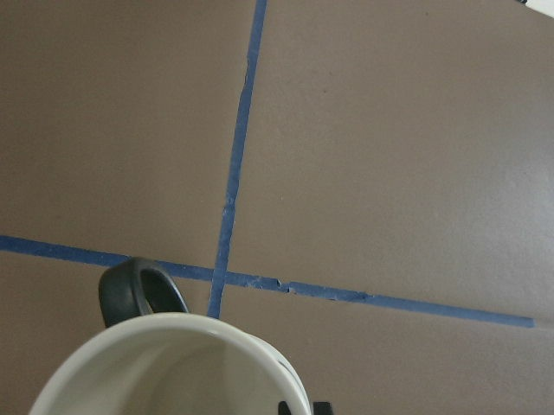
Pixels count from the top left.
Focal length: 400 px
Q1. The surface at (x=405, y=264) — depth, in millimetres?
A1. 372 mm.

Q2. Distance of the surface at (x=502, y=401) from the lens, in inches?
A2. 14.7 in.

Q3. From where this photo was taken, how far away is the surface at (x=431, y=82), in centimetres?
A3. 42.8 cm.

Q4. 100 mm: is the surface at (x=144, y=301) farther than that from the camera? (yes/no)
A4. Yes.

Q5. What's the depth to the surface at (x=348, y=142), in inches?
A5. 14.9 in.

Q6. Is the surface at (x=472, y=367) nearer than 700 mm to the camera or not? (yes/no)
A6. Yes.

